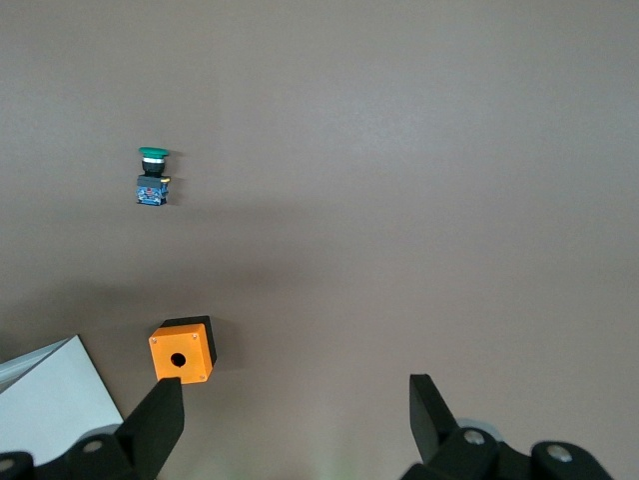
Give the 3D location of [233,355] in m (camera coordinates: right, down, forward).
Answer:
(-0.143, 0.184, 0.623)

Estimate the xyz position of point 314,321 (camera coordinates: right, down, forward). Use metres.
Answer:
(-0.012, 0.127, 0.614)

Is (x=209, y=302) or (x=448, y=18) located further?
(x=209, y=302)

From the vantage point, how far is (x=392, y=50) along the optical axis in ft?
1.74

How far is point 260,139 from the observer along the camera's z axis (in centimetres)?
55.3

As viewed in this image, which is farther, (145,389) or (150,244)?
(145,389)

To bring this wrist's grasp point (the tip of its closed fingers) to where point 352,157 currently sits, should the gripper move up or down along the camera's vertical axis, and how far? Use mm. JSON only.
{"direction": "up", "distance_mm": 182}

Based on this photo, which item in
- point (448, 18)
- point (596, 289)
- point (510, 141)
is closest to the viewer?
point (448, 18)

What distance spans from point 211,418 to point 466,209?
537 mm

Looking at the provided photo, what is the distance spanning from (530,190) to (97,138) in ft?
2.10

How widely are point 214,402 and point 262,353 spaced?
0.399 ft

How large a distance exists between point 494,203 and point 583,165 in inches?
5.56

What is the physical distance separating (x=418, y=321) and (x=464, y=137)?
0.29 m

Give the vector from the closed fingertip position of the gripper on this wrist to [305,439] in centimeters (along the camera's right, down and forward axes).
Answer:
(-1.8, 28.0, 49.7)

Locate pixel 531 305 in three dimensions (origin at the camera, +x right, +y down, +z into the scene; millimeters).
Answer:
(337, 102, 616)

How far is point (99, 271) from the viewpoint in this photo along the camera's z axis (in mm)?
588

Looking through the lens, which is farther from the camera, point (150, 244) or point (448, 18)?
point (150, 244)

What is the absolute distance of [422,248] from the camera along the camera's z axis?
0.59 m

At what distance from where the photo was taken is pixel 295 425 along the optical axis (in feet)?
2.15

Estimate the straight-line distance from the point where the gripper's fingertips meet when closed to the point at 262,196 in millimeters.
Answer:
433

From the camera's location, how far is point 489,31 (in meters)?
0.53

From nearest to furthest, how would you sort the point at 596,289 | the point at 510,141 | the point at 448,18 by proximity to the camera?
the point at 448,18 < the point at 510,141 < the point at 596,289

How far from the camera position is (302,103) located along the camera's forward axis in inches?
21.38

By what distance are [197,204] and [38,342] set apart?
1.128 feet

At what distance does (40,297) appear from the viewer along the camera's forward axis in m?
0.59

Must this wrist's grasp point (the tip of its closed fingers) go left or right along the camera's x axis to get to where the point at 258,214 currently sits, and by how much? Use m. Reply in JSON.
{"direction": "left", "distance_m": 0.084}

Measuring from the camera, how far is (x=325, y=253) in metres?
0.59
